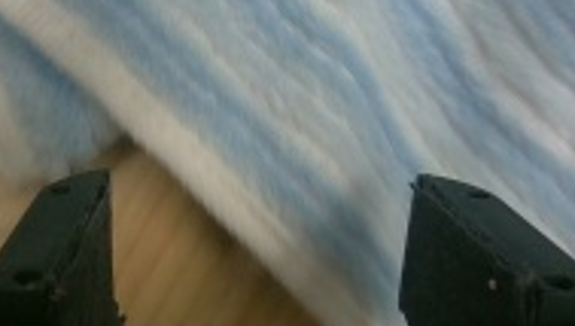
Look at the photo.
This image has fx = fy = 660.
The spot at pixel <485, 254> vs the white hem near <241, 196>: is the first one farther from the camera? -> nope
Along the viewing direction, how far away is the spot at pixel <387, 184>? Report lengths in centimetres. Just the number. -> 13.5
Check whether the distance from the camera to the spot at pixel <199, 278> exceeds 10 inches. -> nope
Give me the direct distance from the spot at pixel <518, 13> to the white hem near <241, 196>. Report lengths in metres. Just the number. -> 0.064
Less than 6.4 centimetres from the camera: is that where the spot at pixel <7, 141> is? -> nope
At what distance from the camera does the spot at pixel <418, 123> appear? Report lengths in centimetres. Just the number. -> 13.5
